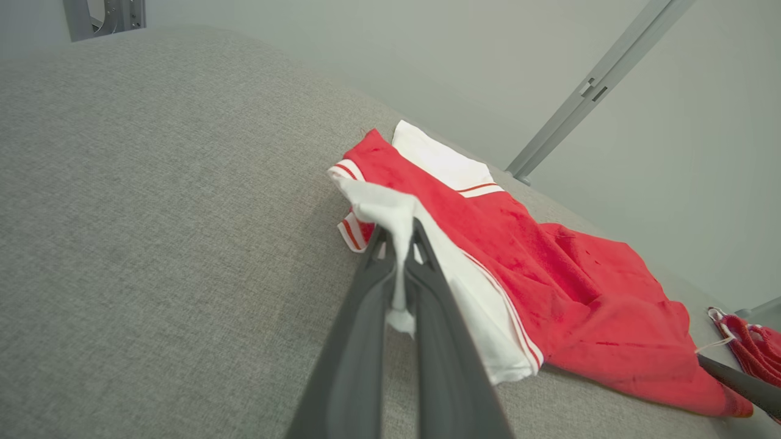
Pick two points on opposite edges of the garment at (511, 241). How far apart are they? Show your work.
True size ~ 34.6 cm
Edges: (396, 128), (680, 406)
Size in pixels = sqrt((680 - 396)**2 + (406 - 128)**2) = 397 px
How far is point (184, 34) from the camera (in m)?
0.315
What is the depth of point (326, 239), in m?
0.195
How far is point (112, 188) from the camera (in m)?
0.160
